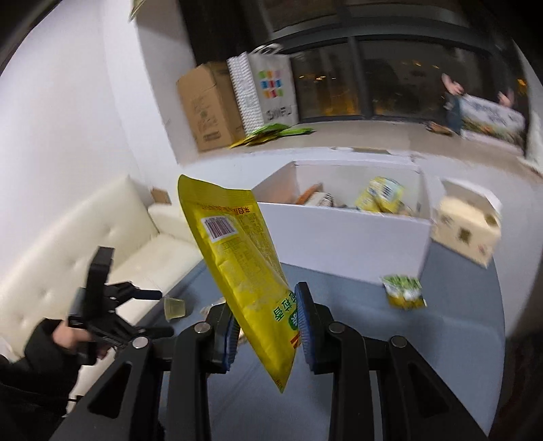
Input: Is the surface at (151, 176) nearer to the point the photo was taken from than the surface at (281, 248)? Return a boolean.
Output: False
Input: Is the surface at (433, 295) nearer to the point the photo was taken from than the surface at (446, 223)? Return a boolean.
Output: True
Input: Is the surface at (229, 320) nearer to the point the photo was taken from than the surface at (381, 284)? Return a boolean.
Output: True
Input: Distance from camera to the surface at (221, 361): does it exceed 5 centimeters? Return a boolean.
Output: True
